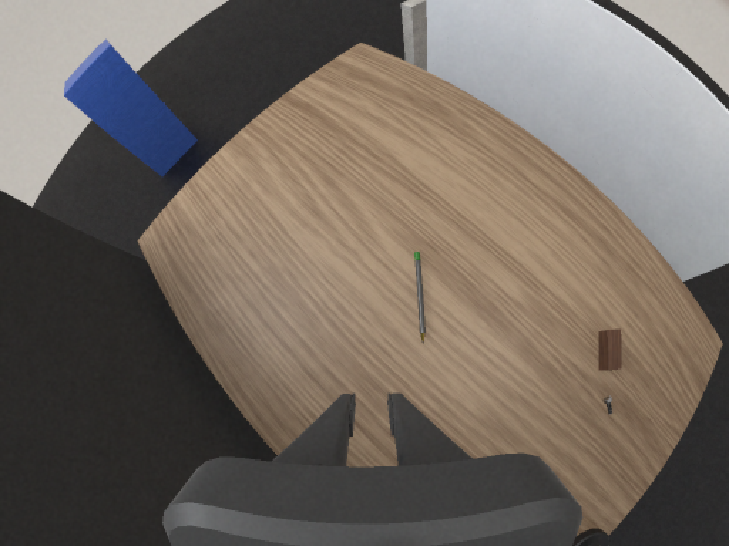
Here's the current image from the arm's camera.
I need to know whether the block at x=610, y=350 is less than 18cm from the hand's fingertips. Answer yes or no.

No

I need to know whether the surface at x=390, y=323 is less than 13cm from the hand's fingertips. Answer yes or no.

No

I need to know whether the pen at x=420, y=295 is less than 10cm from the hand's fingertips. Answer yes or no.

No

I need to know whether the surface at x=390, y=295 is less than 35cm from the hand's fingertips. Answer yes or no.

Yes

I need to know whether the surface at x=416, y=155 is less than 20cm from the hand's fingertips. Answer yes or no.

No

